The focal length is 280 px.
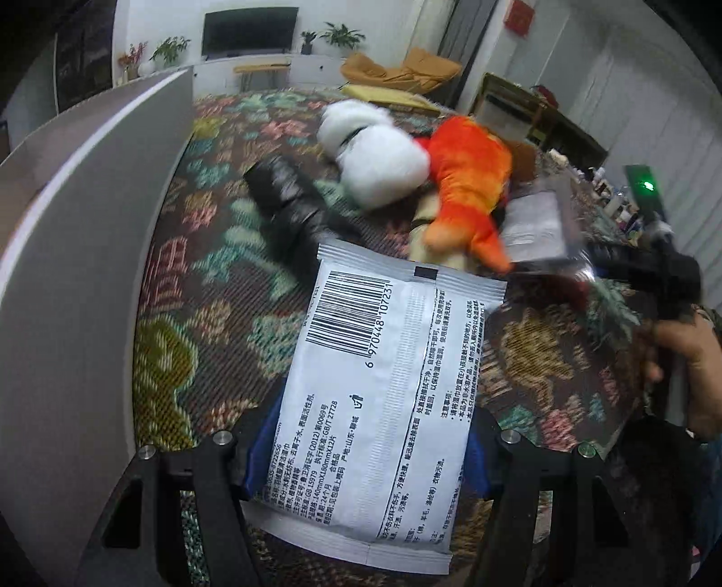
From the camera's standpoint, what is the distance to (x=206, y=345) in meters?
0.133

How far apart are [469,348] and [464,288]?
0.092 feet

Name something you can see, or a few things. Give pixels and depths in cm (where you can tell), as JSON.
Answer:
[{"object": "clear plastic packet", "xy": [537, 221]}, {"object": "grey-white bin wall", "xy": [90, 271]}, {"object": "white wipes packet", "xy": [384, 370], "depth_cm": 10.2}, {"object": "orange plush", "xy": [469, 181], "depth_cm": 18.7}, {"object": "patterned cloth", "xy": [217, 325], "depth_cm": 14.1}, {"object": "white plush", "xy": [375, 149], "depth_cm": 19.0}]

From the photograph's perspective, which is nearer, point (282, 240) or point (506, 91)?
point (282, 240)

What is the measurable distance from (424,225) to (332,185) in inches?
3.97

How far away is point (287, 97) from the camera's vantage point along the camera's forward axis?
15.37 inches

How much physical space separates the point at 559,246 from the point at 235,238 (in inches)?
9.48

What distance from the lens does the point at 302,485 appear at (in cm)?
8.1

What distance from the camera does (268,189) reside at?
0.544 ft

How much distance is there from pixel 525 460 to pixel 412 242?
6.03 inches

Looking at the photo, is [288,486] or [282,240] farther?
[282,240]

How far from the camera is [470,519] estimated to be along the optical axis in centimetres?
11.0

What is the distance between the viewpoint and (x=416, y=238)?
7.26 inches

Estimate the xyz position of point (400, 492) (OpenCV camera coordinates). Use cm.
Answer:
(1.2, 6.3, 8.1)

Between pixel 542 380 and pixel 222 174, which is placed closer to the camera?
pixel 542 380

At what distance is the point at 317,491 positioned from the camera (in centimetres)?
8.0

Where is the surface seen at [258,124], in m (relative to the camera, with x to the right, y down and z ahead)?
(-0.144, -0.253, 0.296)

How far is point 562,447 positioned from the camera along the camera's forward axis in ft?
0.464
